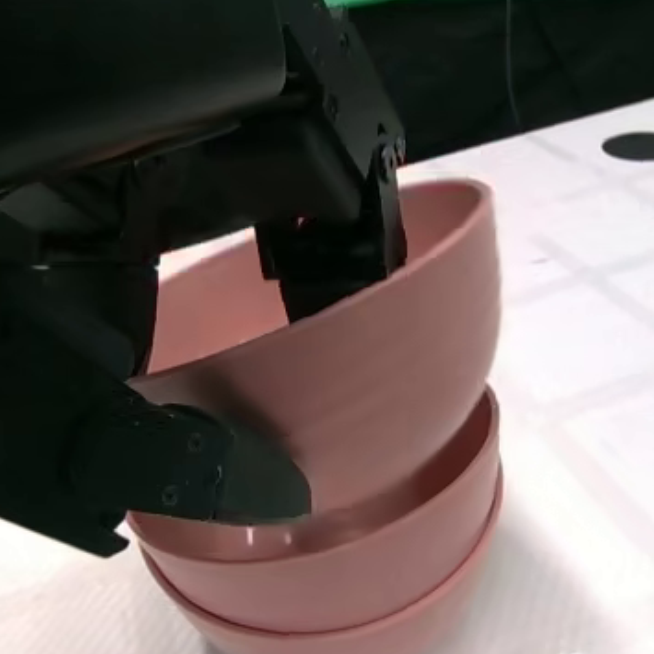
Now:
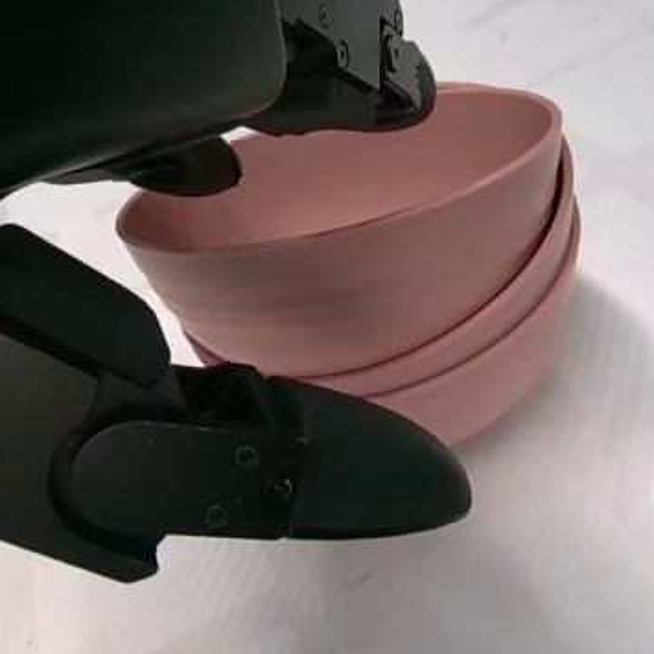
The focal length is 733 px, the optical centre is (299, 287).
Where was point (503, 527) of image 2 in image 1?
out of view
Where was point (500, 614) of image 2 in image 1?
out of view
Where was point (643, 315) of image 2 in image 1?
[538, 572]
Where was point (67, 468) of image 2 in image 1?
on the gripper
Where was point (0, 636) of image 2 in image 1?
out of view
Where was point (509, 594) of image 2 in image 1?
out of view
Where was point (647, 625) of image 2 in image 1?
out of view
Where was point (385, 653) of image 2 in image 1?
out of view
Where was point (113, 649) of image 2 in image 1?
out of view
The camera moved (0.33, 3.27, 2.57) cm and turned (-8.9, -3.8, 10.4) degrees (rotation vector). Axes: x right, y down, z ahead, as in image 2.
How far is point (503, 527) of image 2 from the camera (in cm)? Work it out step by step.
In image 1: out of view, so can't triangulate
Depth by eye ≈ 19.8 cm
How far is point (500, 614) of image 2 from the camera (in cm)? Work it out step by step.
In image 1: out of view, so can't triangulate
Depth by eye ≈ 18.2 cm
